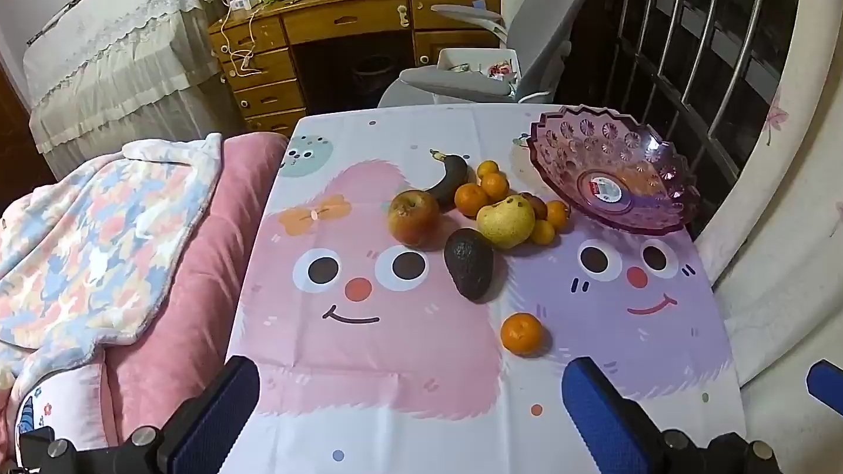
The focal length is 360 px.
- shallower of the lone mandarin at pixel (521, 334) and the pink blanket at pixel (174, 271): the lone mandarin
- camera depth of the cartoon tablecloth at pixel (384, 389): 37 centimetres
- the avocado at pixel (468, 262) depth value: 40 centimetres
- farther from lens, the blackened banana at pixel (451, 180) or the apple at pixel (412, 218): the blackened banana
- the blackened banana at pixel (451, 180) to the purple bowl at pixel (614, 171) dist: 28 centimetres
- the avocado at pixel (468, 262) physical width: 6 centimetres
